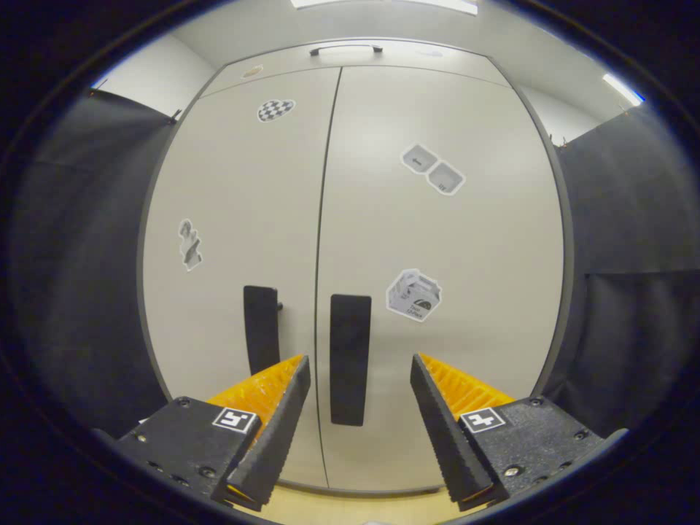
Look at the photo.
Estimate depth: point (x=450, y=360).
188 millimeters

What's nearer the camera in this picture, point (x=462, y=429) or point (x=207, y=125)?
Point (x=462, y=429)

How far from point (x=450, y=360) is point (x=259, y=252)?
218 millimeters

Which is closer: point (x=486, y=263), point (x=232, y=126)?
Point (x=486, y=263)

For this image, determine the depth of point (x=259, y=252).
214 millimeters

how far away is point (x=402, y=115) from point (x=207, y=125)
265 millimeters

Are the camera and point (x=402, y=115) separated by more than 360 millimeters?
No

